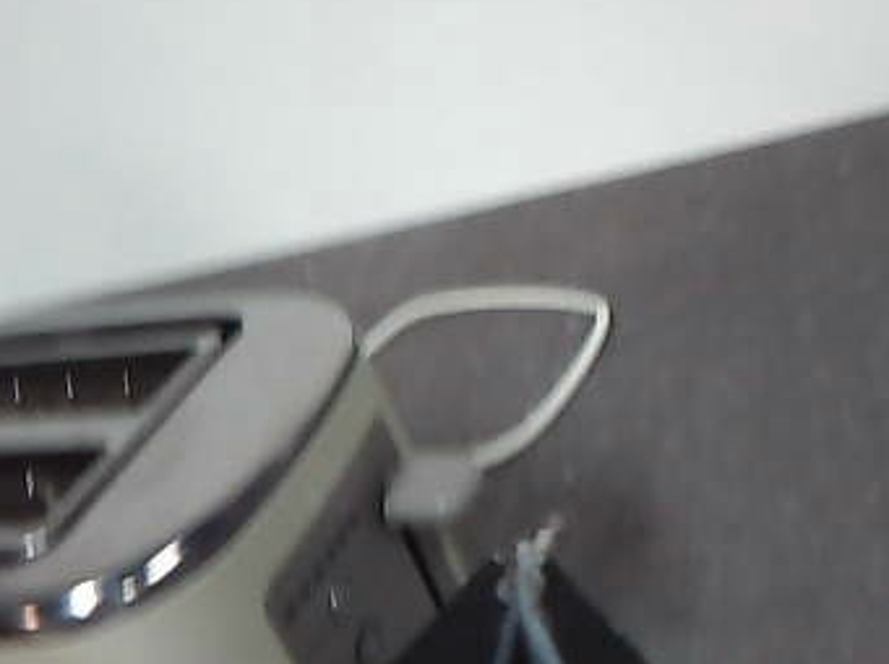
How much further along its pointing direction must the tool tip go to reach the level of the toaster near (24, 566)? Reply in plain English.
Only counting the approach direction, the toaster near (24, 566) is forward of the fingertip plane by 146 millimetres.
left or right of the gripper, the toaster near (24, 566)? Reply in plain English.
To reach the toaster near (24, 566), the hand has to go left.
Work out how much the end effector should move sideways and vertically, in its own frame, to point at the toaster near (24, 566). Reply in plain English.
The alignment correction needed for the toaster near (24, 566) in the gripper's own frame is 131 millimetres to the left and 87 millimetres down.
